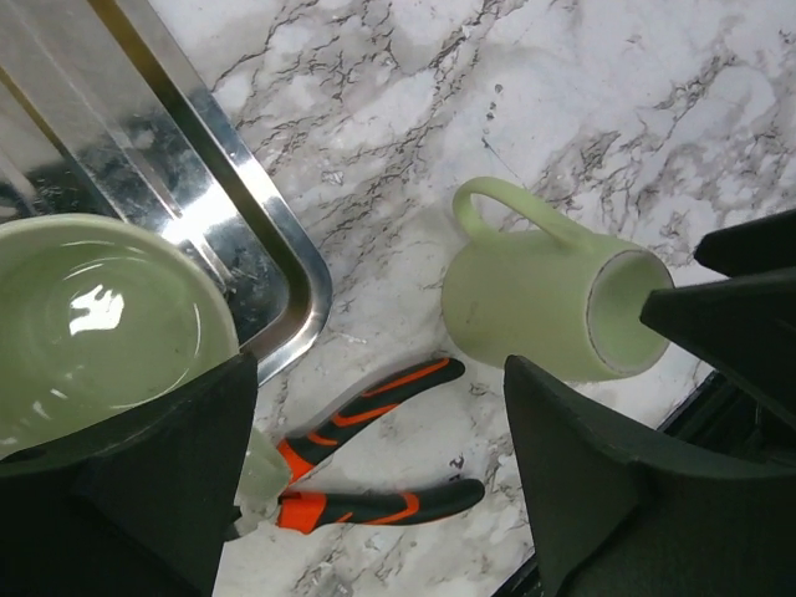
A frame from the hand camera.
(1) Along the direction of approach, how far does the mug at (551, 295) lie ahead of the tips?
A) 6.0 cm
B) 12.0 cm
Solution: A) 6.0 cm
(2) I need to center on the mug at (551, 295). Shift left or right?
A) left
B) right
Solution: B) right
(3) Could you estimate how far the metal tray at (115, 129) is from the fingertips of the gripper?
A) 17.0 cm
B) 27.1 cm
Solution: A) 17.0 cm
